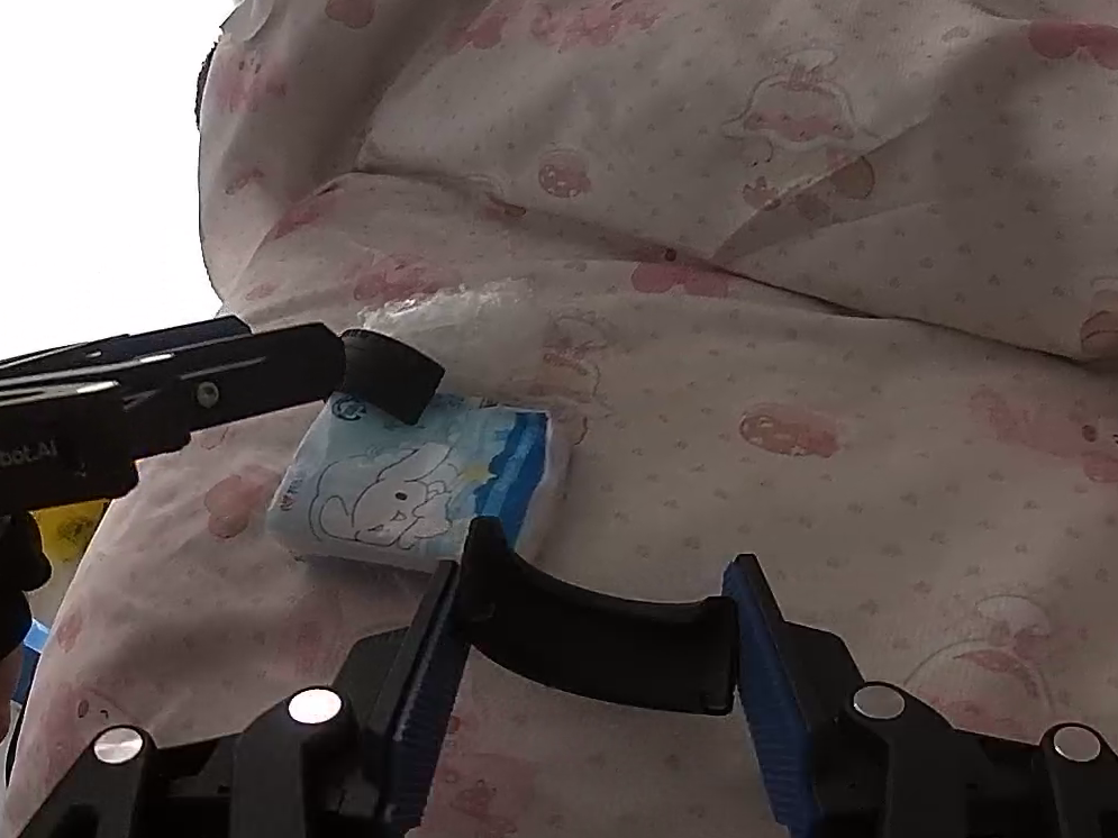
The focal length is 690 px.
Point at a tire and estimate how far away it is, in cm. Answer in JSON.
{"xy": [397, 373], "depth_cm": 19.4}
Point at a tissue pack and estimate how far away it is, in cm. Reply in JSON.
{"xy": [418, 480], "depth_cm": 17.1}
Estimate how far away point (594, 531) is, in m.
0.170
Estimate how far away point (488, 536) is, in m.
0.118
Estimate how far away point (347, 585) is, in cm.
16.7
